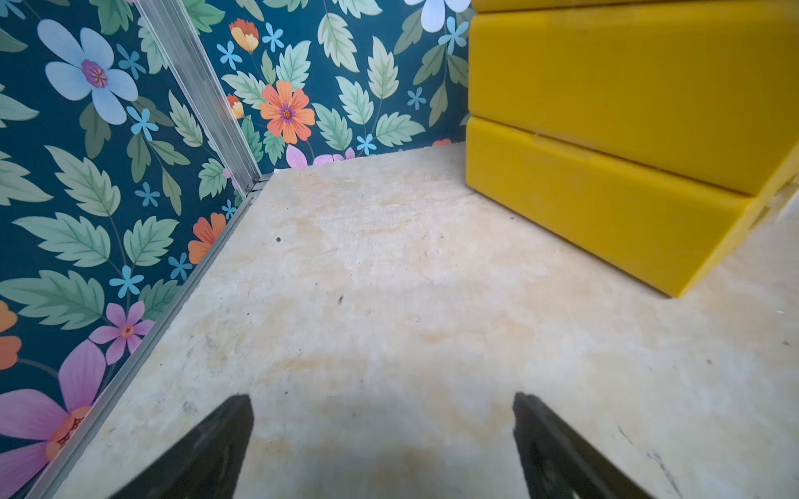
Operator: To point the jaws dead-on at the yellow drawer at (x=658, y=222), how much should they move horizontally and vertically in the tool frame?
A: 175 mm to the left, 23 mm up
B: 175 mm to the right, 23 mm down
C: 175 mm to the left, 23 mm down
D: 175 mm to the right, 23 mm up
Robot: D
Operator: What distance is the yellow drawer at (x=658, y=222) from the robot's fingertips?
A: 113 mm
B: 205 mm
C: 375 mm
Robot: B
